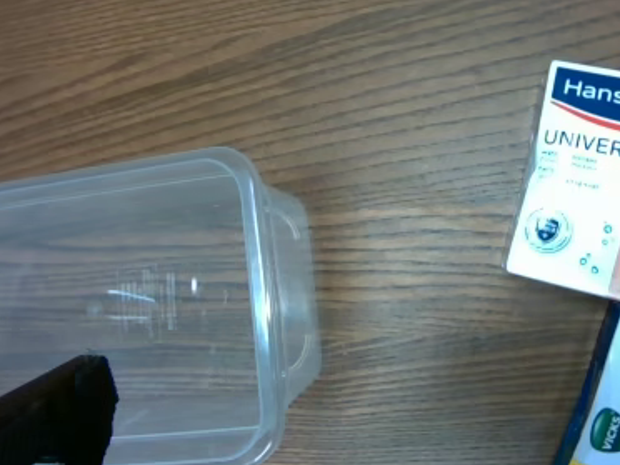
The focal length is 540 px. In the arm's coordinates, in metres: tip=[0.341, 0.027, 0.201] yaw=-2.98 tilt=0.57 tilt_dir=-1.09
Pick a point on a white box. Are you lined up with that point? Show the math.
White box: at (614, 182)
Where the gripper would land: (442, 291)
Gap right in the picture ≈ 0.082 m
Gap up in the picture ≈ 0.055 m
Picture right, in the arm's axes = (cos(yaw), sin(yaw)) = (cos(-2.98), sin(-2.98)) = (-0.987, -0.161)
Picture up, in the arm's axes = (-sin(yaw), cos(yaw)) = (0.161, -0.987)
Move = gap right × picture right + gap up × picture up = 0.082 × (-0.987, -0.161) + 0.055 × (0.161, -0.987) = (-0.072, -0.067) m
Target = tip + move = (0.341, 0.027) + (-0.072, -0.067) = (0.269, -0.040) m
Distance to move = √((-0.072)² + (-0.067)²) = 0.098 m
Lined up (within 0.02 m)? 0.098 ≥ 0.02, so no
